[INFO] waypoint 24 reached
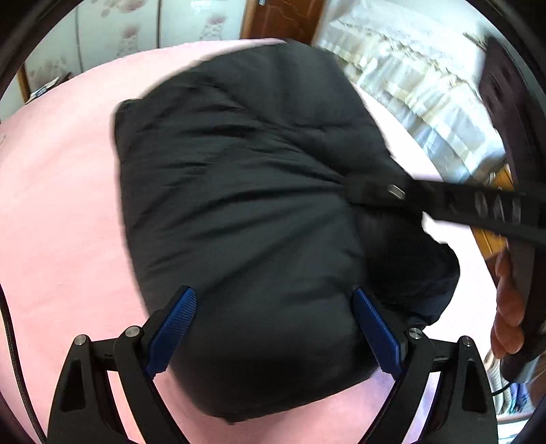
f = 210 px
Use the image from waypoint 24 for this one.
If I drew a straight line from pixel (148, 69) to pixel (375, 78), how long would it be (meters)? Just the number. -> 1.414
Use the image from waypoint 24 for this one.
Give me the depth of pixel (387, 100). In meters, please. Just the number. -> 1.071
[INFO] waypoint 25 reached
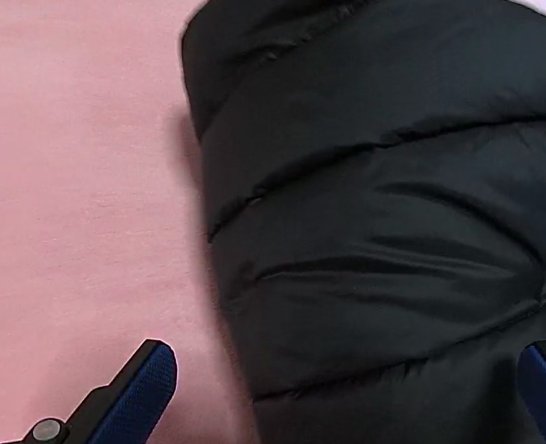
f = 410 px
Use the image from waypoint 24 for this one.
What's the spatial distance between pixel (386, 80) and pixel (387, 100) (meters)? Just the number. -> 0.157
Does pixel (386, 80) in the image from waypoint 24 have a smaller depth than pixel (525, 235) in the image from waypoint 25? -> nope
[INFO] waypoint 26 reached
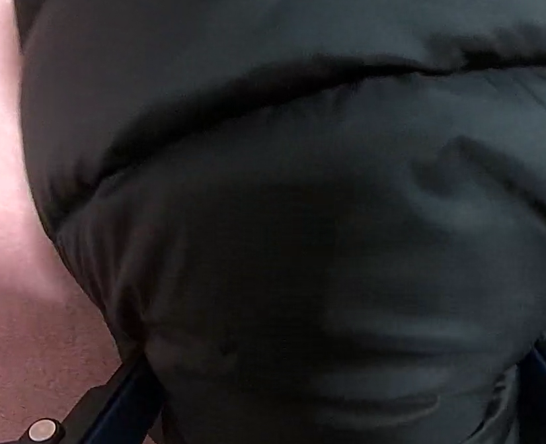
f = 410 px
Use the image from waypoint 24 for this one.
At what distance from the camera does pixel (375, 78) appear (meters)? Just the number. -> 1.075
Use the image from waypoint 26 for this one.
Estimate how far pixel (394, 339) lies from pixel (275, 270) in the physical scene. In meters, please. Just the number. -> 0.022
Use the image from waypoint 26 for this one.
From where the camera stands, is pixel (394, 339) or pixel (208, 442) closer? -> pixel (394, 339)
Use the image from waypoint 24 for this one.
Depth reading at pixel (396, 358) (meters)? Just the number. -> 0.058
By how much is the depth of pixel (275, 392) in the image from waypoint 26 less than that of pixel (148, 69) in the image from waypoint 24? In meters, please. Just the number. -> 0.324
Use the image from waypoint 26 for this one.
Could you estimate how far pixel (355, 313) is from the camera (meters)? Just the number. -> 0.061
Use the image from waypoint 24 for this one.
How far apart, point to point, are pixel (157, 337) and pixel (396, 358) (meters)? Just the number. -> 0.091
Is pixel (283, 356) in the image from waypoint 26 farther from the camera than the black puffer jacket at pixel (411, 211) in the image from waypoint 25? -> nope
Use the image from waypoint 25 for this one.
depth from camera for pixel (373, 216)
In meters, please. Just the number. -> 0.107
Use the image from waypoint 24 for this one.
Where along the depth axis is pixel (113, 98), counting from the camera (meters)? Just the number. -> 0.303
